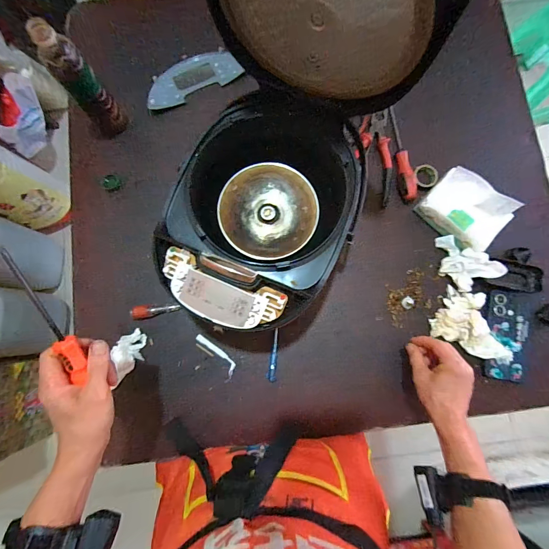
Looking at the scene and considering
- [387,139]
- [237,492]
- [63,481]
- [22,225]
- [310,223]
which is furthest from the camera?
[22,225]

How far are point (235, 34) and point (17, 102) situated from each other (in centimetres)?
129.8

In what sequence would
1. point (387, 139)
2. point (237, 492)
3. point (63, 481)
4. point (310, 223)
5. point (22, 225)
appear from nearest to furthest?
point (63, 481) → point (237, 492) → point (310, 223) → point (387, 139) → point (22, 225)

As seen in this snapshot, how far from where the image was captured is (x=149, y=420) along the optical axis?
1.885 ft

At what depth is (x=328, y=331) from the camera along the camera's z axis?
611 millimetres

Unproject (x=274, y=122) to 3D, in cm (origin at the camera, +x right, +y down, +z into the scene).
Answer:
(0.0, -24.7, 51.8)

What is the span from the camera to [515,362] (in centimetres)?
57.5

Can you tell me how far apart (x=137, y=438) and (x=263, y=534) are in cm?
33.8

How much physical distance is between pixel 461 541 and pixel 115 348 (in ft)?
1.890

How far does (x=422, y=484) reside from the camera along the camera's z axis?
1.474 feet

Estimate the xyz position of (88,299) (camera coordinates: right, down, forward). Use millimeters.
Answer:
(-355, 48, 609)

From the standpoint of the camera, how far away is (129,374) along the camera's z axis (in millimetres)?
575

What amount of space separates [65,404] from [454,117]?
3.217 ft

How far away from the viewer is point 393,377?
59.3 cm

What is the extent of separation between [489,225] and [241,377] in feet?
1.749

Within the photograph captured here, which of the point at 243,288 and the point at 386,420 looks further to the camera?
the point at 386,420

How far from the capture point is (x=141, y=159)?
2.172ft

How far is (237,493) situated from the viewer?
39.1 centimetres

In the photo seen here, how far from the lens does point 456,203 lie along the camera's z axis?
58.4cm

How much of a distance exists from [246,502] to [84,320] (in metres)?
0.425

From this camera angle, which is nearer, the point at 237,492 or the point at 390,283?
the point at 237,492

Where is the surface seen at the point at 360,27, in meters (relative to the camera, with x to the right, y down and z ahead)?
(0.093, -0.265, 0.342)

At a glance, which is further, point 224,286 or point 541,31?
point 541,31
